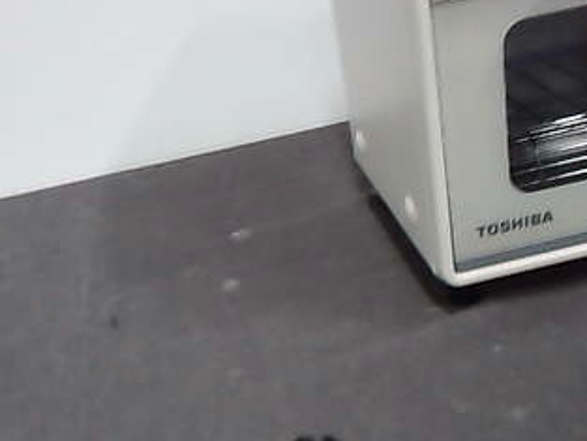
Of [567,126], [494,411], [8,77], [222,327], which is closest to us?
[494,411]

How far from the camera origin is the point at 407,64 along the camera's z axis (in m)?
0.415

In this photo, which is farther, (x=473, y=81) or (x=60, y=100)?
(x=60, y=100)

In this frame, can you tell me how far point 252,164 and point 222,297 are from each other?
0.224 metres

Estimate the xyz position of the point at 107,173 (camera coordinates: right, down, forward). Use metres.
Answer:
(-0.167, -0.042, 0.779)

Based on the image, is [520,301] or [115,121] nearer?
[520,301]

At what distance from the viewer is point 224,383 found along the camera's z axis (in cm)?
44.8

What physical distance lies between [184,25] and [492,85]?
0.400 m

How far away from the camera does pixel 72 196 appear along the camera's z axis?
2.434 ft

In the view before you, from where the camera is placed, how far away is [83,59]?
73.6cm

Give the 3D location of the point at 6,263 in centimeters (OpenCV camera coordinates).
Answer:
(-21.3, 3.3, 63.8)

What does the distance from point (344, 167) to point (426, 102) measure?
0.293m

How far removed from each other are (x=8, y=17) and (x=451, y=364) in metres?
0.482

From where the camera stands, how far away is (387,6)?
42.9 cm

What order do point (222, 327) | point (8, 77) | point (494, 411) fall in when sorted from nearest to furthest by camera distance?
point (494, 411) → point (222, 327) → point (8, 77)

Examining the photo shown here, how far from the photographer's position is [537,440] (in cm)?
36.6

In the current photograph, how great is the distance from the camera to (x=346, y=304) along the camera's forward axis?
0.501m

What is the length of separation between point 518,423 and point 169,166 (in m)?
0.467

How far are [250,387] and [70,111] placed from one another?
1.298 ft

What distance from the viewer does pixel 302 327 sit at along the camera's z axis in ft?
1.593

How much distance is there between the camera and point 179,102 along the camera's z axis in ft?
2.517

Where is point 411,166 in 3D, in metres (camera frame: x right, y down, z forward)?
(0.063, -0.029, 0.456)

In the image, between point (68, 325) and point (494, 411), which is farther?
point (68, 325)
